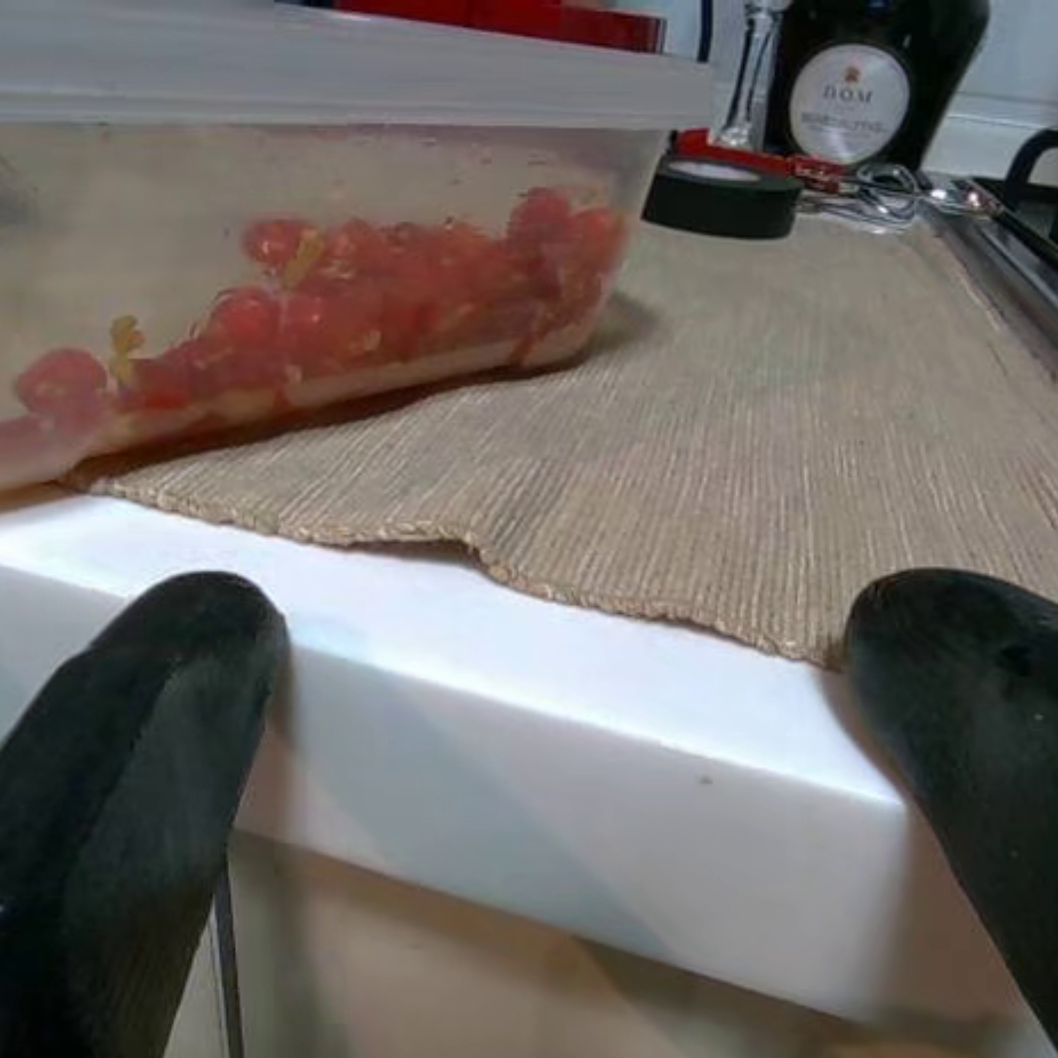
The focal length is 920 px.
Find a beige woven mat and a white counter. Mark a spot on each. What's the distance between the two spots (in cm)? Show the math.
Beige woven mat: at (839, 460), depth ~ 16.7 cm
White counter: at (517, 752), depth ~ 10.6 cm
Offset across the image ~ 7.1 cm
Depth offset = 16.7 - 10.6 = 6.1 cm
Distance = sqrt(offset across the image**2 + depth offset**2) = sqrt(7.1**2 + 6.1**2) = 9.4 cm
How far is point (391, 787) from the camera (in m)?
0.11
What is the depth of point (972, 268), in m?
0.34
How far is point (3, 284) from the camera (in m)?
0.11
